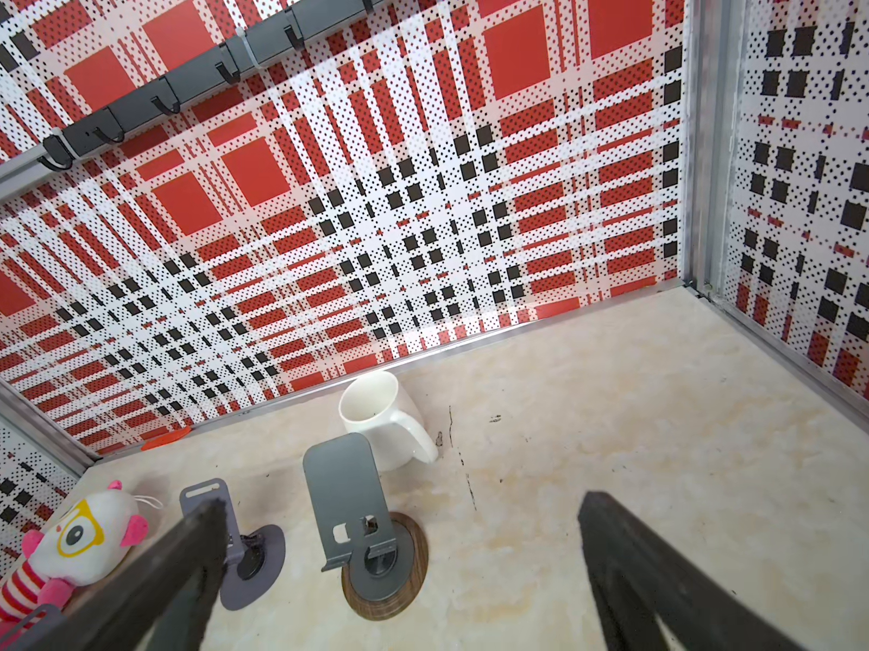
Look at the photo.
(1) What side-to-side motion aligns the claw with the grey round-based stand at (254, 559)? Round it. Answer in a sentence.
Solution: Measured sideways from the fingers, the position of the grey round-based stand at (254, 559) is 17 cm left.
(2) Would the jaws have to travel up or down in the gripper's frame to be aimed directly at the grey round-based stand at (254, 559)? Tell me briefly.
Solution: Shift down.
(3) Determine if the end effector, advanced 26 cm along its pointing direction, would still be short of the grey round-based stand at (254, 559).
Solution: No.
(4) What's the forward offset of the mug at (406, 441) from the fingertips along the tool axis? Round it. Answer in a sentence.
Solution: Depth-wise, along the approach, the mug at (406, 441) lies in front of the fingers by 27 cm.
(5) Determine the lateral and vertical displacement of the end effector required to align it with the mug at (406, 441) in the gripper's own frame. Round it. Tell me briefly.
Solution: You'd move 1 cm right and 23 cm down.
